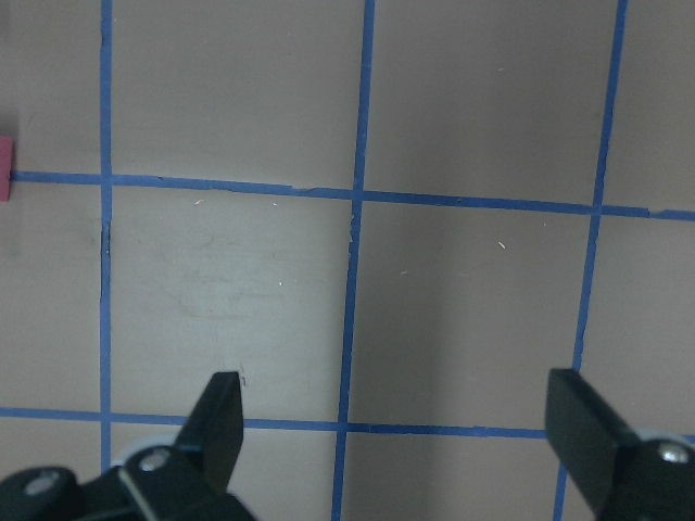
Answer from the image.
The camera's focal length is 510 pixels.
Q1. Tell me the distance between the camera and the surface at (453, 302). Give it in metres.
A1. 0.513 metres.

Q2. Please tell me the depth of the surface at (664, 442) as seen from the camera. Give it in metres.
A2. 0.101 metres.

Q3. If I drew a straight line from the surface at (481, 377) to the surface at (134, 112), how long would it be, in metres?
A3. 0.429 metres.

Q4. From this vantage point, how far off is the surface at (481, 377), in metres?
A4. 0.525 metres.

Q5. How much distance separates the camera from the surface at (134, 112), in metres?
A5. 0.476 metres.

